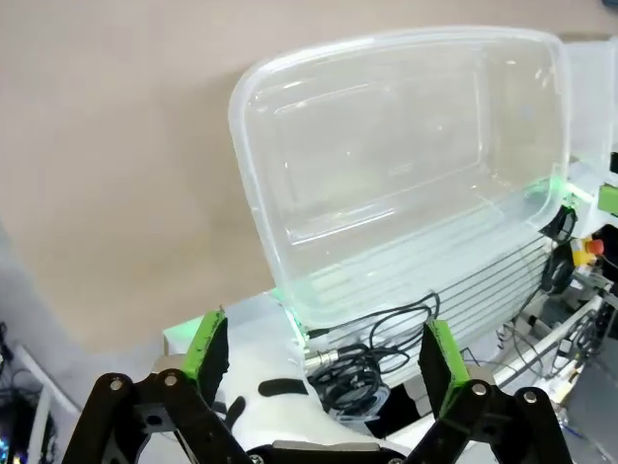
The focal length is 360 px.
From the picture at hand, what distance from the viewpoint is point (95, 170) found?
0.272 metres

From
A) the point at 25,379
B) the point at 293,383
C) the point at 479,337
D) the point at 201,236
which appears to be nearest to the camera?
the point at 201,236

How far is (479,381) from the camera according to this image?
9.8 cm

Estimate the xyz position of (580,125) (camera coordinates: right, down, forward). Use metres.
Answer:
(0.443, -0.174, 0.445)

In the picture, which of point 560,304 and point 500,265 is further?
point 560,304

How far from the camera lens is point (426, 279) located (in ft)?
1.089

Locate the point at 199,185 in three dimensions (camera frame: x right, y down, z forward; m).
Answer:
(-0.098, -0.042, 0.309)

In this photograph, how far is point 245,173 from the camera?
21.9 cm

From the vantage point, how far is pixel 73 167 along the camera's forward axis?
263 millimetres

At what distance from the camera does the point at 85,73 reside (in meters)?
0.236

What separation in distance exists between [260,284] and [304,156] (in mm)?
141

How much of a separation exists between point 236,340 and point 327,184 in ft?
0.842

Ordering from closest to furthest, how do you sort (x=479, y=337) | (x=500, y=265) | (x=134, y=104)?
(x=134, y=104)
(x=500, y=265)
(x=479, y=337)

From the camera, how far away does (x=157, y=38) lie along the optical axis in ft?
0.806

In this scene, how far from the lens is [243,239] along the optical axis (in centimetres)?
34.5

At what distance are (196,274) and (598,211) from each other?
2.676 ft

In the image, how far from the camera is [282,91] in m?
0.299

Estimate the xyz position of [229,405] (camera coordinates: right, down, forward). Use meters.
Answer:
(-0.096, 0.209, 0.391)

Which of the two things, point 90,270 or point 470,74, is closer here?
point 90,270

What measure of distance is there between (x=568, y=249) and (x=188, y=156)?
0.935 meters

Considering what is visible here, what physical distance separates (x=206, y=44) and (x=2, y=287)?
4.896 feet

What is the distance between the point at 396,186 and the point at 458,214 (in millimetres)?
105

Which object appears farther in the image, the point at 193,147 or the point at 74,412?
the point at 74,412
